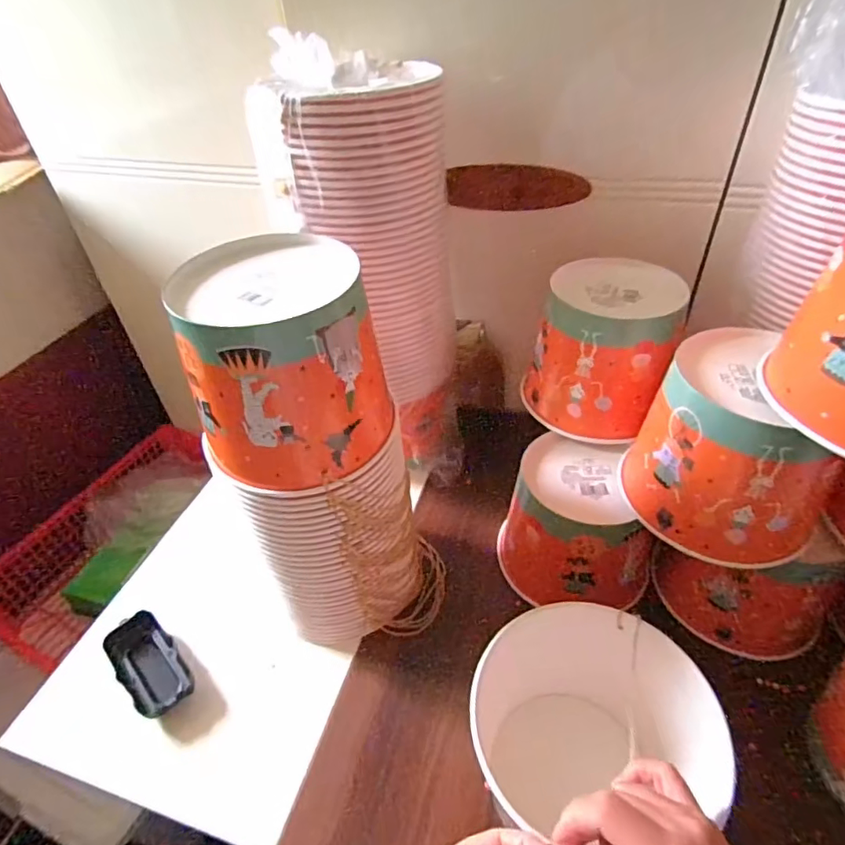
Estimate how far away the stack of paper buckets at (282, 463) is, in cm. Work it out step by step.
Endpoints: (248, 236), (359, 639)
True size ≈ 36.4 cm
Apparent size = √((359 − 248)² + (639 − 236)²) = 418 px
Focal length ≈ 530 px
Depth = focal length × true size / apparent size = 530 × 36.4 / 418 = 46.2 cm
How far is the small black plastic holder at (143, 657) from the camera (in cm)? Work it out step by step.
Endpoints: (121, 623), (175, 706)
True size ≈ 9.5 cm
Apparent size = √((175 − 121)² + (706 − 623)²) = 99 px
Depth = focal length × true size / apparent size = 530 × 9.5 / 99 = 50.9 cm
